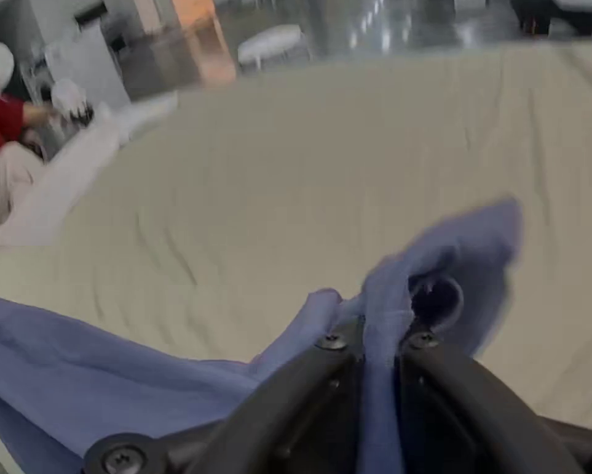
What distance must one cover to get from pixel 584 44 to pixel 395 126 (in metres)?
0.634

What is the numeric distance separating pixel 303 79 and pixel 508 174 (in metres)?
0.631

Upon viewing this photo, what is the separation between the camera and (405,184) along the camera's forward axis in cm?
48.5

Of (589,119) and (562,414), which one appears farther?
(589,119)

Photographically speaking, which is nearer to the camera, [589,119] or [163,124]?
[589,119]

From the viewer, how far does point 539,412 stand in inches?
9.43

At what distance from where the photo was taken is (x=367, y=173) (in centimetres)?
53.1

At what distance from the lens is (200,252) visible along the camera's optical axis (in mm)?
534

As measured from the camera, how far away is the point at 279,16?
428.7cm

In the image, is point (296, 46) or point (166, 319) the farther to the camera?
point (296, 46)

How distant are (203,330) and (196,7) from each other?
304.79 inches

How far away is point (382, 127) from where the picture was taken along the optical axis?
0.604m

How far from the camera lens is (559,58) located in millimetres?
581

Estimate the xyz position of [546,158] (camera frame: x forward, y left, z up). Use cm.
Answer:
(41.4, -36.9, 10.6)

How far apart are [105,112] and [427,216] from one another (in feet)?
4.106

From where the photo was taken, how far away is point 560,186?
1.232 ft

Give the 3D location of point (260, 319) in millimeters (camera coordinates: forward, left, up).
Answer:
(422, 44, -99)

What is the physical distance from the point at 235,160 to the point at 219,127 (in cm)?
19.2

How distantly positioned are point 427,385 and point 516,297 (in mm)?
314

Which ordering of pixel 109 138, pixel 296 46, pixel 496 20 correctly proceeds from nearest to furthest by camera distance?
pixel 109 138 < pixel 296 46 < pixel 496 20

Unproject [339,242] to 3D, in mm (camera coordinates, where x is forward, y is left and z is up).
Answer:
(458, -56, -8)

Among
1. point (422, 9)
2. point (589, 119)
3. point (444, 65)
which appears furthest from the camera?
point (422, 9)

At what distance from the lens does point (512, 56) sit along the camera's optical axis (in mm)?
648
